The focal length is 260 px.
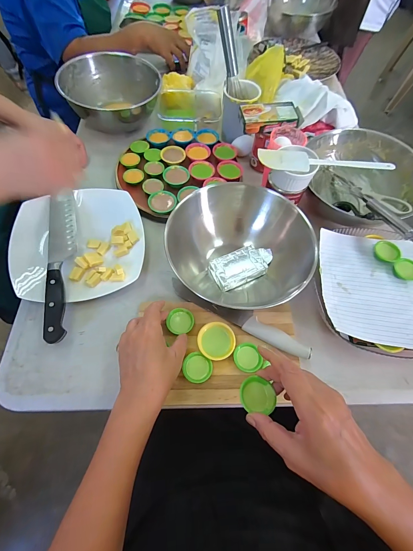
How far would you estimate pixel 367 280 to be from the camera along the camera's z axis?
1.461 ft

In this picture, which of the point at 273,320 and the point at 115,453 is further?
the point at 273,320

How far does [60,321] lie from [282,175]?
0.43 meters

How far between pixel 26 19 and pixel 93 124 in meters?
0.46

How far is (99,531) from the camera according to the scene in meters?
0.24

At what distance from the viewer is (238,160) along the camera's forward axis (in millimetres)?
646

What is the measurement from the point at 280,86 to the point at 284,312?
0.61m

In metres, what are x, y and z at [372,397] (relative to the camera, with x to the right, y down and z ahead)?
(0.257, 0.189, 0.404)

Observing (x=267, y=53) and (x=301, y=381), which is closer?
(x=301, y=381)

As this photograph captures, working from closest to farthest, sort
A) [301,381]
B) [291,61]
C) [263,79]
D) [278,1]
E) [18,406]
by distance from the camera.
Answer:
[301,381] < [18,406] < [263,79] < [291,61] < [278,1]

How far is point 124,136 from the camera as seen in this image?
0.69 meters

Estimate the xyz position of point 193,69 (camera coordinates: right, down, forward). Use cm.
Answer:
(-3.8, -58.9, 74.7)

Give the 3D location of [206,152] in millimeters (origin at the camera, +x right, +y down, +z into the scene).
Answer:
(0, -285, 607)

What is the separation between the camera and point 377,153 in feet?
1.88

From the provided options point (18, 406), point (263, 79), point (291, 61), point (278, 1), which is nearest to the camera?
point (18, 406)

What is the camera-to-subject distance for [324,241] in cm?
46.9

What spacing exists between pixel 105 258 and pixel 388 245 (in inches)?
19.97

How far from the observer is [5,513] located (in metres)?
0.86

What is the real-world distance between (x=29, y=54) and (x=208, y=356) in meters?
1.15

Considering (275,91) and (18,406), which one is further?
(275,91)

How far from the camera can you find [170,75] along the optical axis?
737mm

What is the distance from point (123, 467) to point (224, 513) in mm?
167

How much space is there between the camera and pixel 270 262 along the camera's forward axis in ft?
1.64
